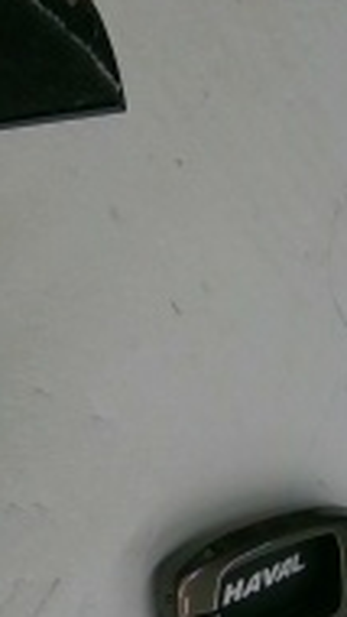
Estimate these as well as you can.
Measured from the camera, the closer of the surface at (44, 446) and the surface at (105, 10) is the surface at (44, 446).
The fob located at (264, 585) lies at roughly 7.9 inches from the camera.
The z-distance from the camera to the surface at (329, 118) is 10.8 inches.
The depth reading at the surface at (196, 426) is 8.1 inches.
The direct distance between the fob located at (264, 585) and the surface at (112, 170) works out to 5.0 inches.
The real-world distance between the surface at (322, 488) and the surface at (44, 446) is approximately 4.6 inches.
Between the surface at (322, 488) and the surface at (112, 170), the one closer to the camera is the surface at (112, 170).
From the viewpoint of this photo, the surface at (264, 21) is 10.0 inches away.
